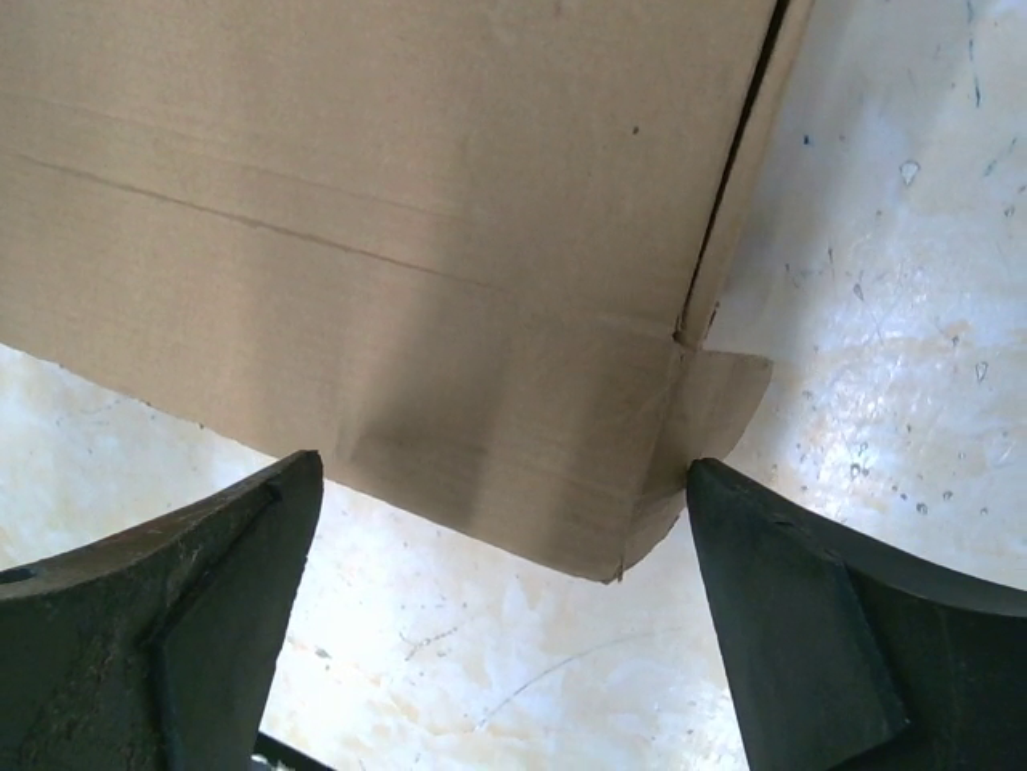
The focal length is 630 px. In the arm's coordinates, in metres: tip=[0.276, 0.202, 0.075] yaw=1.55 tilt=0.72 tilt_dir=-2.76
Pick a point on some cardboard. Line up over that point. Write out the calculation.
Cardboard: pixel (397, 236)
Spot straight below the gripper: (497, 476)
Offset right in the picture ≈ -0.023 m
Offset up in the picture ≈ 0.055 m
Picture right, in the arm's axes = (cos(yaw), sin(yaw)) = (cos(1.55), sin(1.55)) = (0.021, 1.000)
Picture up, in the arm's axes = (-sin(yaw), cos(yaw)) = (-1.000, 0.021)
Move = offset right × picture right + offset up × picture up = -0.023 × (0.021, 1.000) + 0.055 × (-1.000, 0.021) = (-0.055, -0.022) m
New position = tip + move = (0.276, 0.202) + (-0.055, -0.022) = (0.221, 0.180) m
Length of the move = √((-0.055)² + (-0.022)²) = 0.059 m
Lined up to begin with (within 0.02 m)? 0.059 ≥ 0.02, so no
